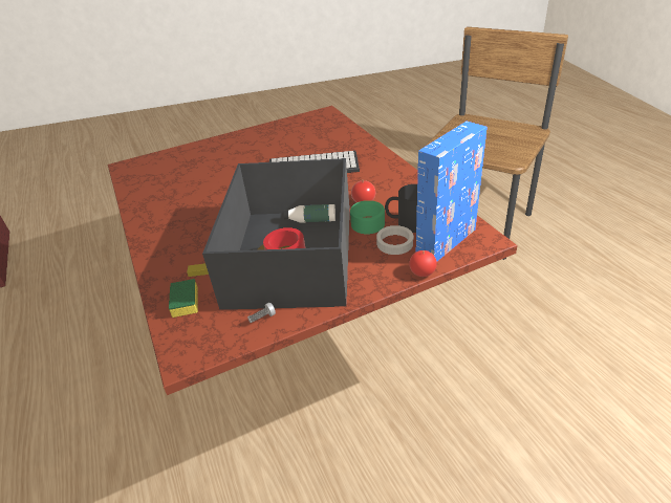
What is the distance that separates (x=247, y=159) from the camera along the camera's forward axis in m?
1.788

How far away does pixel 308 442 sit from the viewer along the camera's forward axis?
1632 millimetres

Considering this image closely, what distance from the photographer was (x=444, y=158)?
1.098 meters

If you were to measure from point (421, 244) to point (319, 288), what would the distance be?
11.64 inches

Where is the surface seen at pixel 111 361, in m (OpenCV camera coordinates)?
(-0.871, 0.426, 1.973)

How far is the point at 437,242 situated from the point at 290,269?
1.223 feet

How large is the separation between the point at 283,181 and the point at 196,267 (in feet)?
1.122

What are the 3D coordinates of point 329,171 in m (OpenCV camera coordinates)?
(-0.016, -0.222, 1.402)

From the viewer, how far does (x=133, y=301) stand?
7.340 ft

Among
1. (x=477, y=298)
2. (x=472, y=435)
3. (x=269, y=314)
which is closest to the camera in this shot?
(x=269, y=314)

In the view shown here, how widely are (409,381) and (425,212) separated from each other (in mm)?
810

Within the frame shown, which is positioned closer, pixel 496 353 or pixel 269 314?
pixel 269 314

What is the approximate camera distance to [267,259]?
43.11 inches

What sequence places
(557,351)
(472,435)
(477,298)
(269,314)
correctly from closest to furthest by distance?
1. (269,314)
2. (472,435)
3. (557,351)
4. (477,298)

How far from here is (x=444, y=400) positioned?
67.53 inches

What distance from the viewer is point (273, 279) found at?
3.709ft

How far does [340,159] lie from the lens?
1379mm

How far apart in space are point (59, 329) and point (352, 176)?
4.703ft

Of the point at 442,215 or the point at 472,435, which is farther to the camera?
the point at 472,435

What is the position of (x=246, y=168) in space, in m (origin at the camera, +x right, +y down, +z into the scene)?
(-0.246, -0.231, 1.407)

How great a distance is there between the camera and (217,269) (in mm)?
1120

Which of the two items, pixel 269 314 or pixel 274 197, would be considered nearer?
pixel 269 314

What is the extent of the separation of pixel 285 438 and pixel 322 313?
2.260ft
